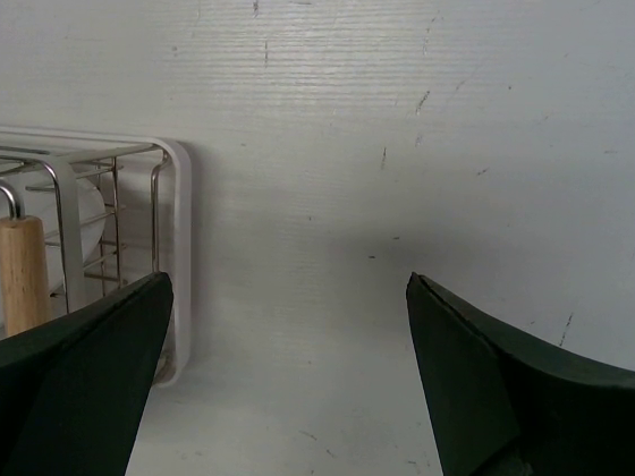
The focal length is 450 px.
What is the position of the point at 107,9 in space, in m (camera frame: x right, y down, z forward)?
(-0.144, -0.156, 0.295)

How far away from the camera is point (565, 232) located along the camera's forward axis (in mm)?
293

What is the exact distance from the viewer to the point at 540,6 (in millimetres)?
260

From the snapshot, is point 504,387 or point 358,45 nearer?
point 504,387

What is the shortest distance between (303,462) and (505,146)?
294 millimetres

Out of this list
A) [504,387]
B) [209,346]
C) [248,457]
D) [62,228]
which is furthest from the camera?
[248,457]

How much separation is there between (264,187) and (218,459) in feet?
0.802

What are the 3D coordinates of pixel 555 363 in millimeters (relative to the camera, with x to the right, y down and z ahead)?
(42, 22, 79)

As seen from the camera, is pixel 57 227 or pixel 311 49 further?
pixel 311 49

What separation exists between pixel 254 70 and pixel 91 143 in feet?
0.440

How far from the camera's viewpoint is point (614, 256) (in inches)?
11.50

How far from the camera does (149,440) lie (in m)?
0.390

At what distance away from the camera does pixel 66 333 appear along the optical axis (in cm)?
9.0

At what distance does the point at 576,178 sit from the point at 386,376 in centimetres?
19.1

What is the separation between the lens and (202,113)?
0.306m

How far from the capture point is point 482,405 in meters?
0.089

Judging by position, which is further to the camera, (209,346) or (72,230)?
(209,346)

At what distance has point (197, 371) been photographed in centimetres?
36.2

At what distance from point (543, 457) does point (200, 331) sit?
12.37 inches

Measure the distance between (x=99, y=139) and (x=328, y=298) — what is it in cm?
20.5

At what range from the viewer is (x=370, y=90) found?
286 millimetres

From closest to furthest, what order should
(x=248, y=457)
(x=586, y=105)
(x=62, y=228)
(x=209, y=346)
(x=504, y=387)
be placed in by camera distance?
(x=504, y=387) < (x=62, y=228) < (x=586, y=105) < (x=209, y=346) < (x=248, y=457)

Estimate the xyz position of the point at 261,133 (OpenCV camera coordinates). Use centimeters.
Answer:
(-3.9, -7.2, 30.3)
